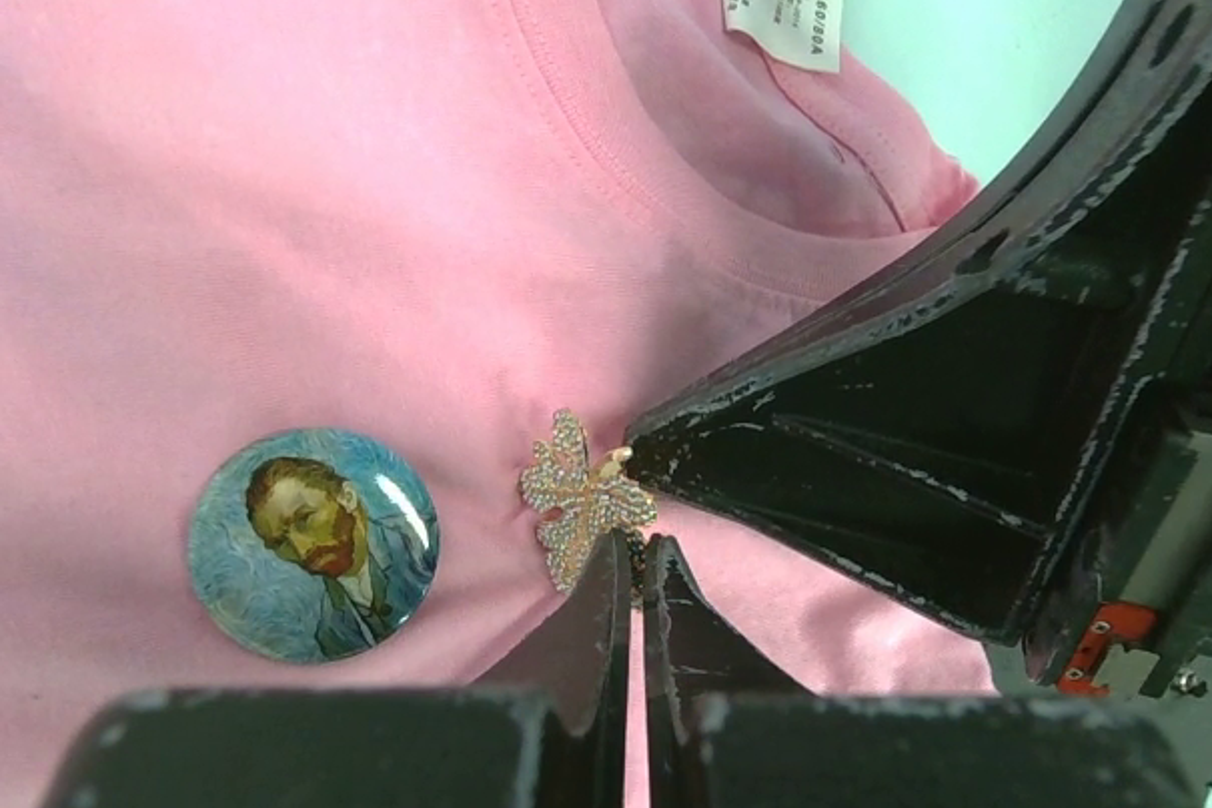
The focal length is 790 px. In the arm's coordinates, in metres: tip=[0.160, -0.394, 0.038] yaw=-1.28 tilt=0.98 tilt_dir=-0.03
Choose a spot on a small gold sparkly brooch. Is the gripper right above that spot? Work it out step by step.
Small gold sparkly brooch: pixel (585, 502)
Going straight down, the gripper lands at: (591, 546)
Gap right in the picture ≈ -0.004 m
Gap up in the picture ≈ 0.010 m
Picture right, in the arm's axes = (cos(yaw), sin(yaw)) = (cos(-1.28), sin(-1.28)) = (0.287, -0.958)
Picture up, in the arm's axes = (-sin(yaw), cos(yaw)) = (0.958, 0.287)
Move = gap right * picture right + gap up * picture up = -0.004 * (0.287, -0.958) + 0.010 * (0.958, 0.287) = (0.008, 0.007) m
Target = tip + move = (0.160, -0.394) + (0.008, 0.007) = (0.168, -0.387) m
Length of the move = sqrt(0.008^2 + 0.007^2) = 0.011 m
Lined up (within 0.02 m)? 0.011 < 0.02, so yes
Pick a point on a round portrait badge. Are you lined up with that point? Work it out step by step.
Round portrait badge: pixel (313, 548)
Going straight down, the gripper lands at: (591, 546)
Gap right in the picture ≈ -0.057 m
Gap up in the picture ≈ 0.002 m
Picture right, in the arm's axes = (cos(yaw), sin(yaw)) = (cos(-1.28), sin(-1.28)) = (0.287, -0.958)
Picture up, in the arm's axes = (-sin(yaw), cos(yaw)) = (0.958, 0.287)
Move = gap right * picture right + gap up * picture up = -0.057 * (0.287, -0.958) + 0.002 * (0.958, 0.287) = (-0.014, 0.055) m
Target = tip + move = (0.160, -0.394) + (-0.014, 0.055) = (0.146, -0.339) m
Length of the move = sqrt((-0.014)^2 + 0.055^2) = 0.057 m
Lined up (within 0.02 m)? 0.057 >= 0.02, so no
